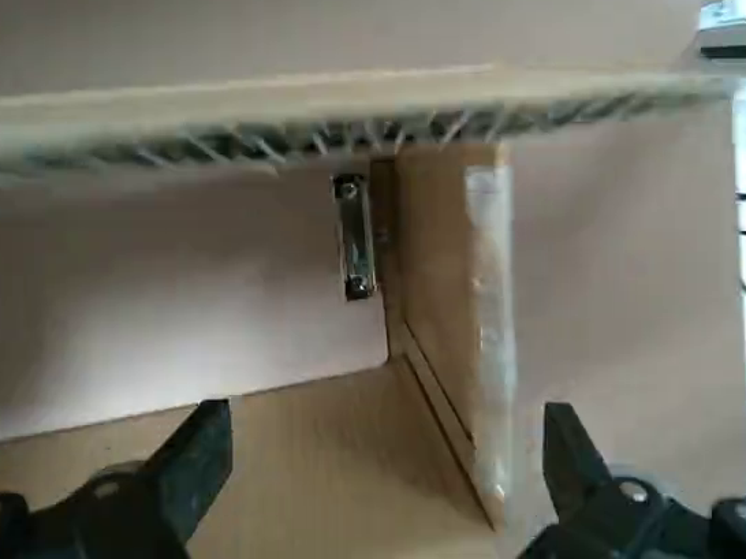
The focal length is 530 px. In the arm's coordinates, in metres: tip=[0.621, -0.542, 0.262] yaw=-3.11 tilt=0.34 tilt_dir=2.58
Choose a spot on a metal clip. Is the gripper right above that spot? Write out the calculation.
Metal clip: pixel (349, 186)
Going straight down, the gripper lands at: (314, 202)
Error right in the image ≈ 0.026 m
Error up in the image ≈ 0.011 m
Image right, in the arm's axes = (cos(yaw), sin(yaw)) = (cos(-3.11), sin(-3.11)) = (-1.000, -0.032)
Image up, in the arm's axes = (-sin(yaw), cos(yaw)) = (0.032, -1.000)
Move = error right × image right + error up × image up = 0.026 × (-1.000, -0.032) + 0.011 × (0.032, -1.000) = (-0.026, -0.012) m
Goal = tip + move = (0.621, -0.542) + (-0.026, -0.012) = (0.595, -0.554) m
Length of the move = √((-0.026)² + (-0.012)²) = 0.029 m
Lined up (within 0.02 m)? 0.029 ≥ 0.02, so no
